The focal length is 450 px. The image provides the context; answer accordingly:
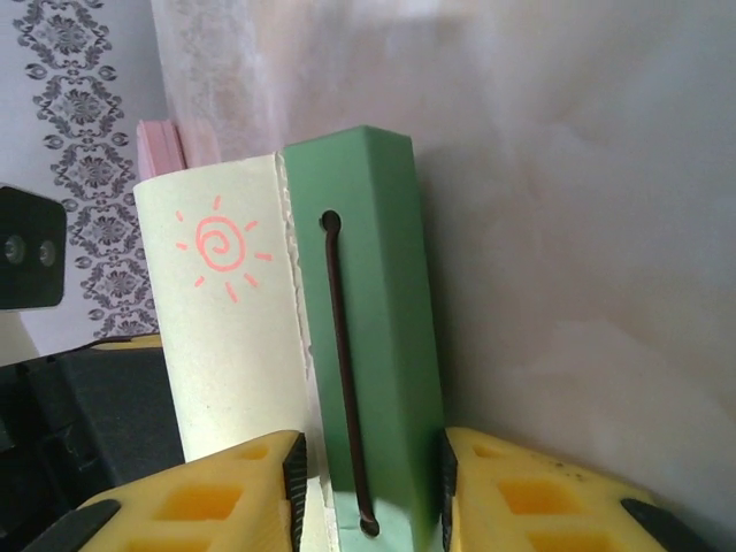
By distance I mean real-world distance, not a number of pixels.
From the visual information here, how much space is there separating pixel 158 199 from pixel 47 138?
1.368 ft

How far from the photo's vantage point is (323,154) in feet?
0.254

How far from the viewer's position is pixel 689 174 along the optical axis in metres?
0.053

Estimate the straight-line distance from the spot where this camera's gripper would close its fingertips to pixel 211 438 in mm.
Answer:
37

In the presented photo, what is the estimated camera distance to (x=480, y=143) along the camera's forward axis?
8.1cm

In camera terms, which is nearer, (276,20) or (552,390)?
(552,390)

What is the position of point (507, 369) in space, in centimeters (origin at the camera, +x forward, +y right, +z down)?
(8.6, 2.7, 1.7)

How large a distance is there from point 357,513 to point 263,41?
6.25 inches

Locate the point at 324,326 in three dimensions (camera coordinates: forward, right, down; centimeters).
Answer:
(8.3, -0.8, 0.8)

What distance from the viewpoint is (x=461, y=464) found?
7.3 centimetres

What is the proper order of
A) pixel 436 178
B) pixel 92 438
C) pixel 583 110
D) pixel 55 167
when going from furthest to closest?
pixel 55 167, pixel 92 438, pixel 436 178, pixel 583 110

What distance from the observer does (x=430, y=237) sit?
10.0cm

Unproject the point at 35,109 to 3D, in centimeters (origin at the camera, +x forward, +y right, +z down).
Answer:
(40.2, -29.9, -15.4)

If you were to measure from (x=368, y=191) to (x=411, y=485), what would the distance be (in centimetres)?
5.2

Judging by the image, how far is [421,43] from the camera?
9.0cm

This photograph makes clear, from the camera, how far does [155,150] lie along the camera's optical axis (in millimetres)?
360

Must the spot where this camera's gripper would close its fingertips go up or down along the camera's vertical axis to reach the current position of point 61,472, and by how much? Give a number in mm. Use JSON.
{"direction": "down", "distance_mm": 24}

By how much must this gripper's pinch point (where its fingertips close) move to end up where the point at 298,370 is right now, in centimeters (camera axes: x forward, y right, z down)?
(0.1, -1.5, -1.7)

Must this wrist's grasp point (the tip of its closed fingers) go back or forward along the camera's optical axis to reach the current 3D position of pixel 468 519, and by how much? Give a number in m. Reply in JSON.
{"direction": "back", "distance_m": 0.031}

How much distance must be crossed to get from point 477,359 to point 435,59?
6.1 centimetres

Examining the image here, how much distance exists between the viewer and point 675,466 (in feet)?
0.201

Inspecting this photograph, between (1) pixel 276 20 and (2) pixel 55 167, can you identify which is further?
(2) pixel 55 167

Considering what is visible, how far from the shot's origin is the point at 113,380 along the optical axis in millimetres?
136

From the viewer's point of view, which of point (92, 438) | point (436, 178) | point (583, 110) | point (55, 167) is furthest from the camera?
point (55, 167)

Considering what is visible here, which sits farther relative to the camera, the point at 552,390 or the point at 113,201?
the point at 113,201

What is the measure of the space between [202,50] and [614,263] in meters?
0.256
